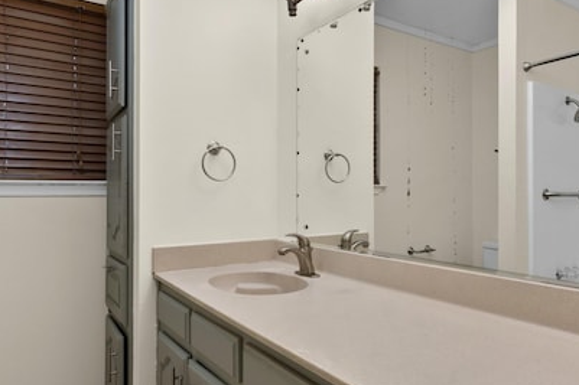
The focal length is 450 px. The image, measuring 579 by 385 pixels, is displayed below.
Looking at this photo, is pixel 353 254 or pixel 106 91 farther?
pixel 106 91

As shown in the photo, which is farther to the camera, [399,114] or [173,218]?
[173,218]

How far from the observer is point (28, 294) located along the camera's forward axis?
90.8 inches

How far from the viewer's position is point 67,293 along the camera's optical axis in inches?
93.9

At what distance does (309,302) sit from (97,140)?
1.66m

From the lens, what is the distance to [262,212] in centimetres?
219

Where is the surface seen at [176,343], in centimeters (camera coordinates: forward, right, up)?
(171, -41, -56)

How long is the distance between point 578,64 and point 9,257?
244 centimetres

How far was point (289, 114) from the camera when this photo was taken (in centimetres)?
215

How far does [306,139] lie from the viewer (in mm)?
2059

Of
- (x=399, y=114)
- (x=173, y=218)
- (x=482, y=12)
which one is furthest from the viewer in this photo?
(x=173, y=218)

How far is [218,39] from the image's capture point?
6.80 feet

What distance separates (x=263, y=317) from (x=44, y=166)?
1.66 metres

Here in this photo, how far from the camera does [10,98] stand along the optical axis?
227 cm

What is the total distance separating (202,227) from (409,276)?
3.23 feet

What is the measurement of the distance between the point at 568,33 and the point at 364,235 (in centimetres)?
99

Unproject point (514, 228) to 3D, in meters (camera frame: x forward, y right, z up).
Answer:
(1.16, 0.62, -0.10)

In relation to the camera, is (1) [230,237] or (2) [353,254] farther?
(1) [230,237]

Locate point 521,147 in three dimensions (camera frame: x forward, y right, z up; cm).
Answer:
(115, 64, 12)

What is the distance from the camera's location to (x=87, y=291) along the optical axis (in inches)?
95.5

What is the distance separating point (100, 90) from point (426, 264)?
1.95m

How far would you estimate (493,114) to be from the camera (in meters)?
1.24

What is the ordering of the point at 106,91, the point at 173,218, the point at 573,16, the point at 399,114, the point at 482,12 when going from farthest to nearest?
the point at 106,91
the point at 173,218
the point at 399,114
the point at 482,12
the point at 573,16
